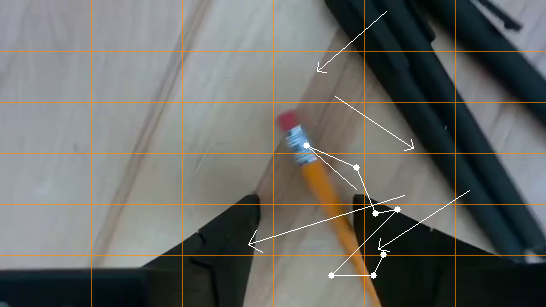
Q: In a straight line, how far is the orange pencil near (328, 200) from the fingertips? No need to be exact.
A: 4 cm
